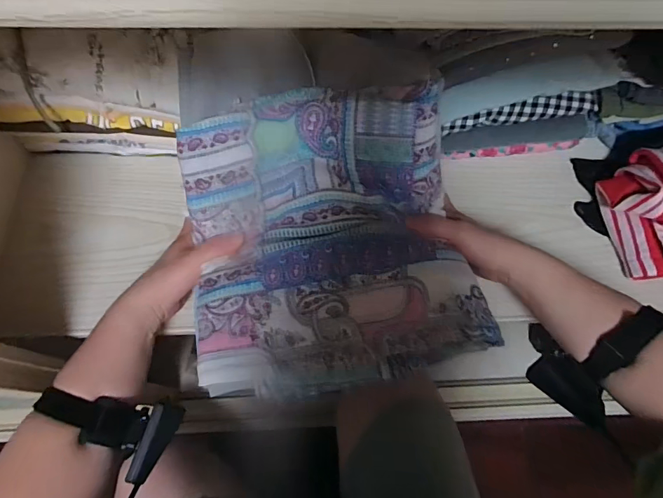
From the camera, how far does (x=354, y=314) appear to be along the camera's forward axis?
1.116ft

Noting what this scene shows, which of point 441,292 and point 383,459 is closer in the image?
point 441,292

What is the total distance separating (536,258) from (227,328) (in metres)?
0.294

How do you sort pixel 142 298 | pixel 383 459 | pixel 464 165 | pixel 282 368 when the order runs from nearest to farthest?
1. pixel 282 368
2. pixel 142 298
3. pixel 464 165
4. pixel 383 459

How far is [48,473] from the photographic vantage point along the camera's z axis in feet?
1.052

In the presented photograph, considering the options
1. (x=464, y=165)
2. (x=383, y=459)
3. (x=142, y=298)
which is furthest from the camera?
(x=383, y=459)

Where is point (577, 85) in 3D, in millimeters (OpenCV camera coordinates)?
(298, -198, 501)

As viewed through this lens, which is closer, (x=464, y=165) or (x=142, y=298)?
(x=142, y=298)

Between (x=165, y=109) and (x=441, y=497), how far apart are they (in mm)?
683

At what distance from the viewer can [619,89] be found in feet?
1.692

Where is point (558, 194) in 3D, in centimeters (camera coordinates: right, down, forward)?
(30.4, -7.3, 55.5)

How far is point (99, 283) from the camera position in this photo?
0.457 meters

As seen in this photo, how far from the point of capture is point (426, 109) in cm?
36.7

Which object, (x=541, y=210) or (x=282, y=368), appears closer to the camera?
(x=282, y=368)

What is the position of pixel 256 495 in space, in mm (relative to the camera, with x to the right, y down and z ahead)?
(-126, 412, 691)

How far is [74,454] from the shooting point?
331mm

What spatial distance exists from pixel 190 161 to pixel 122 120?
6.43 inches

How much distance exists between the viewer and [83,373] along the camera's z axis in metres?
0.353

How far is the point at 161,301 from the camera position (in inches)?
15.71

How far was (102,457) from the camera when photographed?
344mm

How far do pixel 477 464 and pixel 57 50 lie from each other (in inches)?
34.09

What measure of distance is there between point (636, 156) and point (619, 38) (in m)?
0.145

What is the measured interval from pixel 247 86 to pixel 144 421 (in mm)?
331
